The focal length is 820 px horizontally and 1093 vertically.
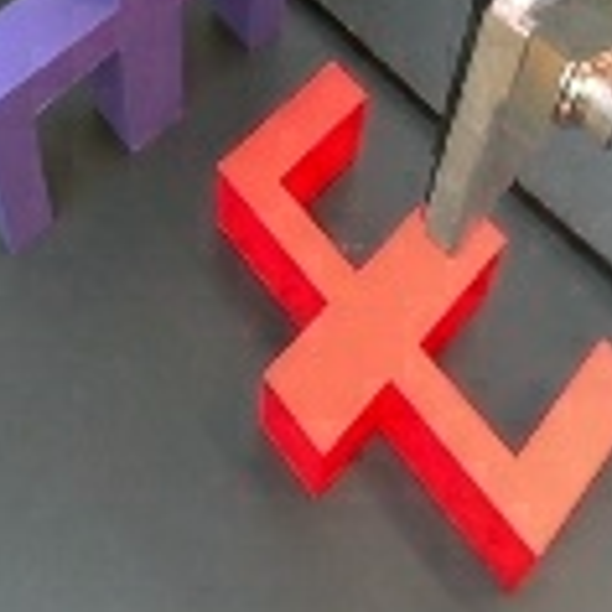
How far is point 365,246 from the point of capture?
350mm

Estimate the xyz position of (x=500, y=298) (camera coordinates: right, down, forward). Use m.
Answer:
(0.079, -0.003, 0.346)

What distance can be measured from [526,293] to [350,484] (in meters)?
0.100

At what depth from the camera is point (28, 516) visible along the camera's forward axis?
29.1 centimetres

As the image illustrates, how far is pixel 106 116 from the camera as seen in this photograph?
1.182 feet

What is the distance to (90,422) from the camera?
30.7cm

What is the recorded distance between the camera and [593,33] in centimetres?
11.0

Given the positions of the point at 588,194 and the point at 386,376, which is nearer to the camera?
the point at 386,376

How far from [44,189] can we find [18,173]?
0.055ft

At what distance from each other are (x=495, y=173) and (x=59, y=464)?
213 millimetres

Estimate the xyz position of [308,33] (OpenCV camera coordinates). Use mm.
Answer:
(1, -101, 396)

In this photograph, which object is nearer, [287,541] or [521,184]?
[287,541]

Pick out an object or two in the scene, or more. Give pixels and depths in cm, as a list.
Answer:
- red notched block (407, 329): 30.1 cm

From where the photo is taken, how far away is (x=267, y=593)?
290 millimetres

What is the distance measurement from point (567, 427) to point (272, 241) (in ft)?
0.378

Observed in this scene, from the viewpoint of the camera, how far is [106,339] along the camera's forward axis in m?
0.321

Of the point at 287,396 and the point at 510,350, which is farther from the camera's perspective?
the point at 510,350

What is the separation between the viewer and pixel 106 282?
0.331 metres
